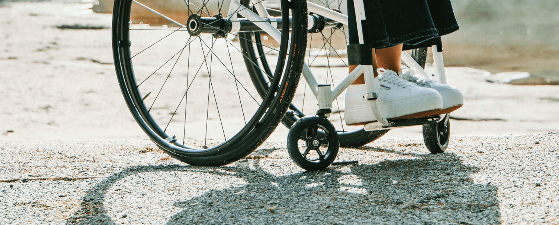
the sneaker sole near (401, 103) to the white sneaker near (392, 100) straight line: 0.02 m
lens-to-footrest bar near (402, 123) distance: 1.49 m
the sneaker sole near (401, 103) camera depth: 1.47 m
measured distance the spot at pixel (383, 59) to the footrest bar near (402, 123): 0.19 m
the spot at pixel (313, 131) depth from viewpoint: 1.49 m
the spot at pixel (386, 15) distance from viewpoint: 1.51 m
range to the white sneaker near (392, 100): 1.49 m
